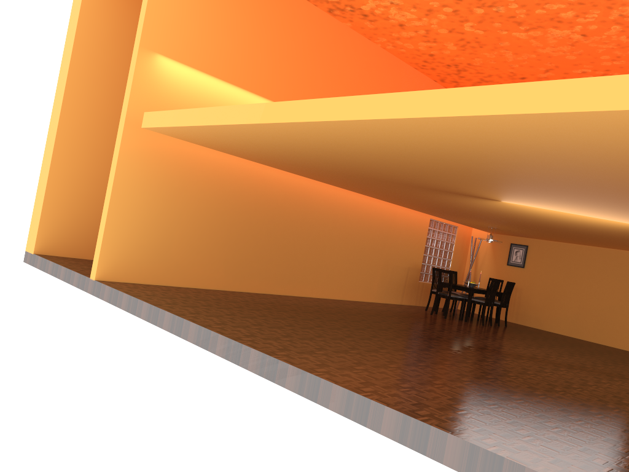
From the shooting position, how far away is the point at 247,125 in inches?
179

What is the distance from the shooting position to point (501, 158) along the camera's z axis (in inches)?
157

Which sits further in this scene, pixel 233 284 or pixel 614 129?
pixel 233 284

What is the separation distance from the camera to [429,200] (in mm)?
7545

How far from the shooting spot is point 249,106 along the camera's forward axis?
14.7 ft

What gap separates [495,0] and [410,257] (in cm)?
484

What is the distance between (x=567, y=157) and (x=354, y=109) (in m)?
1.45

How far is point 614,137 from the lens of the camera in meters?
2.96

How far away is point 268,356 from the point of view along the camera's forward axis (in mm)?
3915

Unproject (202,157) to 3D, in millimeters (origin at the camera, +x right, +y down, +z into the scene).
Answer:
(-1402, -987, 6814)

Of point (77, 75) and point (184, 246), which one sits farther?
point (77, 75)

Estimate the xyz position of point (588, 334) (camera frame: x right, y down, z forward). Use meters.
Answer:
(4.95, 1.77, 9.86)

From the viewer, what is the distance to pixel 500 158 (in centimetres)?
401

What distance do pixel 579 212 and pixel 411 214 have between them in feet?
13.8

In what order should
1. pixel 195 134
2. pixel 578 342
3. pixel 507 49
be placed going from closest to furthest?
pixel 195 134 → pixel 507 49 → pixel 578 342

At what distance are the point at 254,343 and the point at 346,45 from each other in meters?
5.66

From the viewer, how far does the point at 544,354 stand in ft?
22.3

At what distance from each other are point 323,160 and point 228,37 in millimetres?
2406

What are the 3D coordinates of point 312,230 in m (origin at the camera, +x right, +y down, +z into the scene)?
(-0.02, -0.08, 8.34)

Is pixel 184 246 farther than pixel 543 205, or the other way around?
pixel 184 246

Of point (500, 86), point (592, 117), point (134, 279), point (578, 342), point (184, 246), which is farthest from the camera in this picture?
point (578, 342)

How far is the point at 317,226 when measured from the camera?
27.5ft

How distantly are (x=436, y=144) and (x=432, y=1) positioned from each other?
3.96 m
